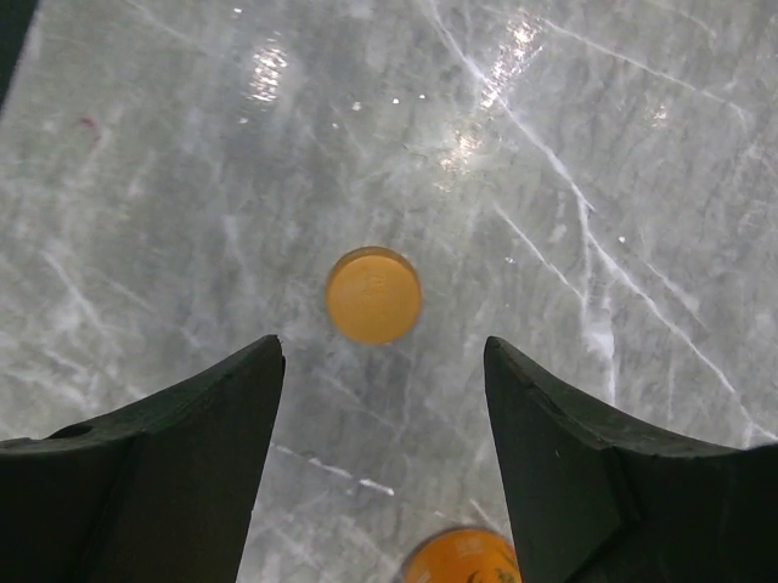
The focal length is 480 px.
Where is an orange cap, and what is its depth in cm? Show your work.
Location: (373, 288)
Edge pixels: (373, 247), (373, 343)
Span in the image = 343 − 247 = 96 px
True span ≈ 4.0 cm
Distance from the camera = focal length × true span / span in the image = 480 × 4.0 / 96 = 20.0 cm
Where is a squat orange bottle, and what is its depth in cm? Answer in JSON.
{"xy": [463, 555], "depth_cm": 21.9}
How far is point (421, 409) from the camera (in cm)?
22.1
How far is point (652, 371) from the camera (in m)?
0.23
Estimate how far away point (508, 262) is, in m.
0.21
